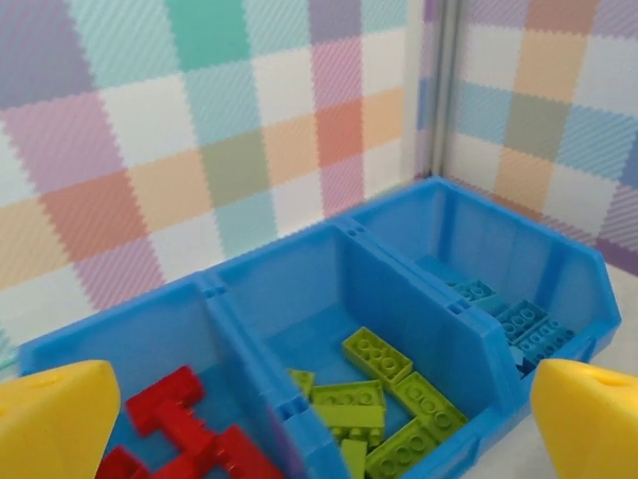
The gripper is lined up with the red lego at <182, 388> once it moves 12.8 cm left and 22.9 cm down.
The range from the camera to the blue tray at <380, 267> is 39.1 cm.
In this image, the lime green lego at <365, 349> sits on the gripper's right.
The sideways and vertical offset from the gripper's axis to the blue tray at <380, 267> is 5.6 cm right and 13.4 cm down.
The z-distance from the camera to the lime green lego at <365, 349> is 42.0 cm.
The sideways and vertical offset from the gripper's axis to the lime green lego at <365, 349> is 4.5 cm right and 22.4 cm down.
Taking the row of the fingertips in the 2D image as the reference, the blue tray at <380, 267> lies above it.
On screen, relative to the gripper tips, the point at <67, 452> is lower.
